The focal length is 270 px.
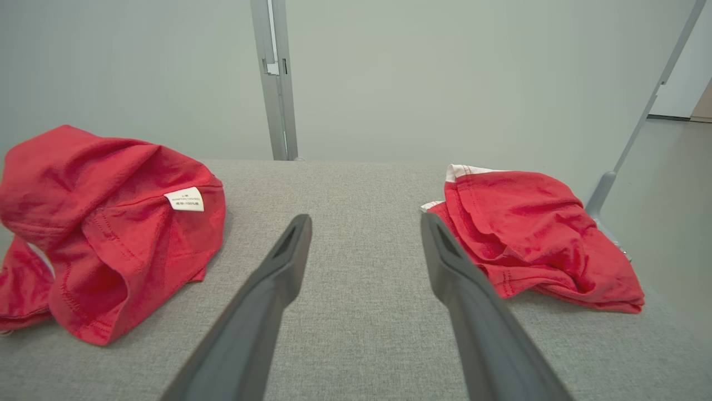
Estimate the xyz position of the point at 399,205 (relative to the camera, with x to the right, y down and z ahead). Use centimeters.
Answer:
(5.7, 0.8, 35.1)

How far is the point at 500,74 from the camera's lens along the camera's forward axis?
2.211ft

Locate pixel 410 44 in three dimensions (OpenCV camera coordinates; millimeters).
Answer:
(132, -368, 644)

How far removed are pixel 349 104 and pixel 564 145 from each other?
62.5 centimetres

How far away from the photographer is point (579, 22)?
0.605 m

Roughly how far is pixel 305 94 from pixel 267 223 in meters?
0.504

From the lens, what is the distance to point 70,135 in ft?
0.720

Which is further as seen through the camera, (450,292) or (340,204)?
(340,204)

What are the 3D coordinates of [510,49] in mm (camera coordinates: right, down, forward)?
(374, -360, 643)

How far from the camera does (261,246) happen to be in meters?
0.275

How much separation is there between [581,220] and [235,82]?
747 mm

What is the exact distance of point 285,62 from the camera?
670 mm

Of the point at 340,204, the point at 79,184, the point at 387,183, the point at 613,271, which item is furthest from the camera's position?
the point at 387,183

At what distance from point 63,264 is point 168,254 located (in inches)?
2.88

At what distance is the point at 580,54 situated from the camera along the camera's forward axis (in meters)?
0.642

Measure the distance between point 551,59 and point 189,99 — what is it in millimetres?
924

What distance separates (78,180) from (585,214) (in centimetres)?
46.9

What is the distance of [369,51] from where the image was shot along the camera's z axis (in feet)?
2.143

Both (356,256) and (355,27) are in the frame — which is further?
(355,27)

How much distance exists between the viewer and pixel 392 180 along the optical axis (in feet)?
1.374

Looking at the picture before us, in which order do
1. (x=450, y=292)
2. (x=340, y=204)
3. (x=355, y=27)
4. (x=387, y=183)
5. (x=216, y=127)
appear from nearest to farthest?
1. (x=450, y=292)
2. (x=340, y=204)
3. (x=387, y=183)
4. (x=355, y=27)
5. (x=216, y=127)

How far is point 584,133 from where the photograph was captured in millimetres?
746

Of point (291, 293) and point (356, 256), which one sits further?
point (356, 256)
